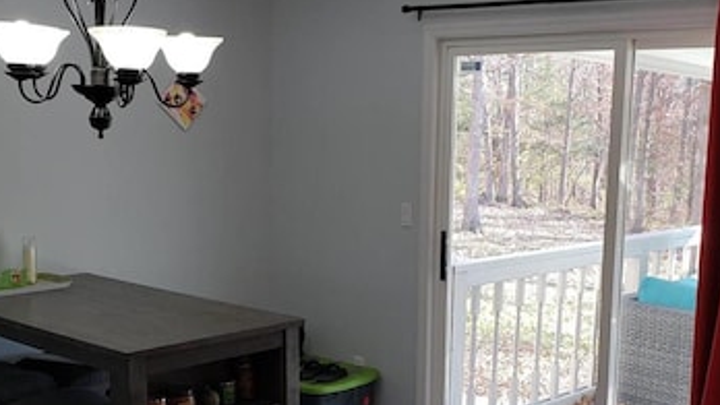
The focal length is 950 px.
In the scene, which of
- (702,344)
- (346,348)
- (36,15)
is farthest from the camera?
(346,348)

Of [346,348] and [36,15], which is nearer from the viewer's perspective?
[36,15]

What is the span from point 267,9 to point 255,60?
29 centimetres

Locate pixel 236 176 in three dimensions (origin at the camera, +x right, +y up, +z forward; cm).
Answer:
(-64, 13, 501)

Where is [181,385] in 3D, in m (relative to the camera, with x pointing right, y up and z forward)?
(-0.62, -0.63, 3.27)

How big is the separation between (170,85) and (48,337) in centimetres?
179

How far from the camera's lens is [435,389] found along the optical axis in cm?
453

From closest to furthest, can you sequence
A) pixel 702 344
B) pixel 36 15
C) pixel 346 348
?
pixel 702 344 < pixel 36 15 < pixel 346 348

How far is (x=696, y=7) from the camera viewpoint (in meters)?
3.50

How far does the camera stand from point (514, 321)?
14.8 feet

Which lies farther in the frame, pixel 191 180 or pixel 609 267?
pixel 191 180

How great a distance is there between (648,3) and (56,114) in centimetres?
253

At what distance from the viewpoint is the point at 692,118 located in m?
3.64

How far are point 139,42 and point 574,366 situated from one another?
265 centimetres

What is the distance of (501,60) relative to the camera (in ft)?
14.1

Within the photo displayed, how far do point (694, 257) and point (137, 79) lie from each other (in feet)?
7.55

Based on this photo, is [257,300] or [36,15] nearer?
[36,15]

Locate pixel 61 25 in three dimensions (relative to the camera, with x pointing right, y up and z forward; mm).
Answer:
(-1311, 773, 4244)

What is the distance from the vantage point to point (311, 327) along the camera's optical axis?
16.5ft

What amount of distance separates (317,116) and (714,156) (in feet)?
7.13

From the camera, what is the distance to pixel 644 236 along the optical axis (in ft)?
12.6

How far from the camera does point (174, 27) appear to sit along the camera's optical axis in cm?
468

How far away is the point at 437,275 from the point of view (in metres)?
4.47
